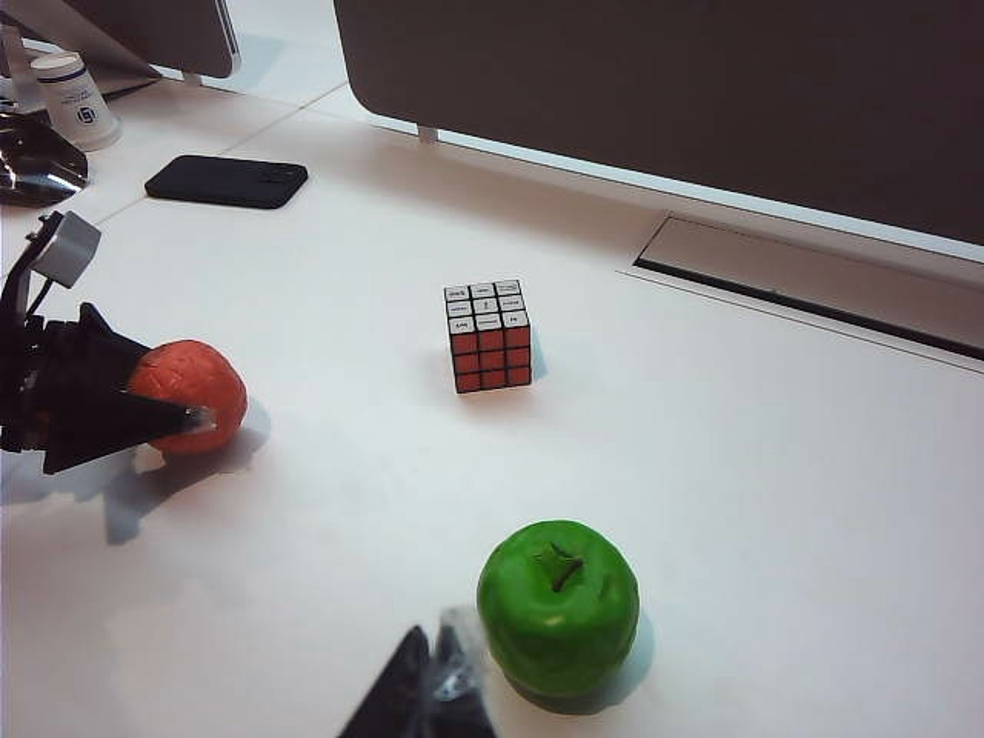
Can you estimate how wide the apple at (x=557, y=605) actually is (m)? 0.075 m
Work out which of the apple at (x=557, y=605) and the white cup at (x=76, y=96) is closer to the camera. the apple
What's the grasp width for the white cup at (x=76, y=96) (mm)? 63 mm
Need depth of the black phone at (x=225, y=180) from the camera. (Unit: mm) 763 mm
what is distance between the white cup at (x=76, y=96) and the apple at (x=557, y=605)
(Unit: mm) 835 mm
